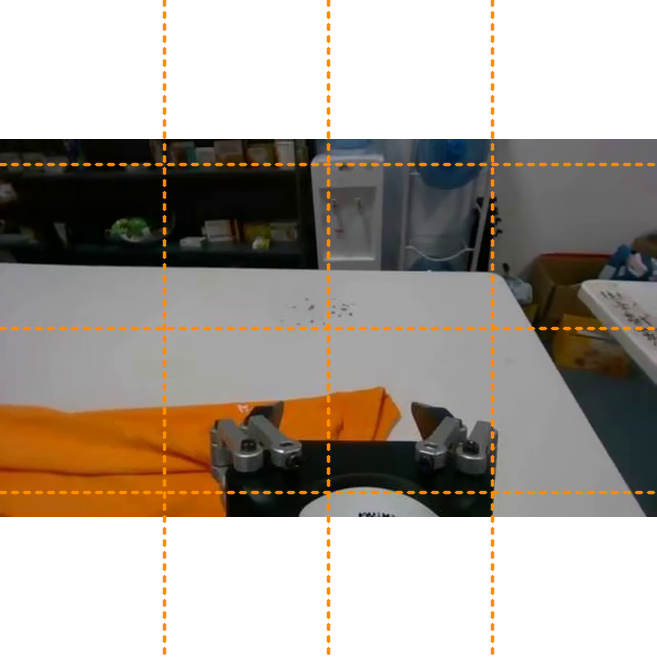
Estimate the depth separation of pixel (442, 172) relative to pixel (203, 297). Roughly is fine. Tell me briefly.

The gap is 2 feet.

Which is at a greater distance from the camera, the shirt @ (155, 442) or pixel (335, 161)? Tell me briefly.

I think pixel (335, 161).

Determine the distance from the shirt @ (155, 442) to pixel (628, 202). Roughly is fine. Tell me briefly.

About 7 feet.

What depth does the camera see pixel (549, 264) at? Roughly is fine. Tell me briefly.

Close to 6 feet.

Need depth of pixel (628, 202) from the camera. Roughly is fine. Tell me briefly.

5 feet.

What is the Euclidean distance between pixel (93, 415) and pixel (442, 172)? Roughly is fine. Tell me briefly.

Estimated: 4 feet.

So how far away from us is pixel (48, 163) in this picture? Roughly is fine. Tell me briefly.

Maybe 6 feet.

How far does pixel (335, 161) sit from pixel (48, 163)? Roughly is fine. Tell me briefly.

Around 5 feet, point to point.

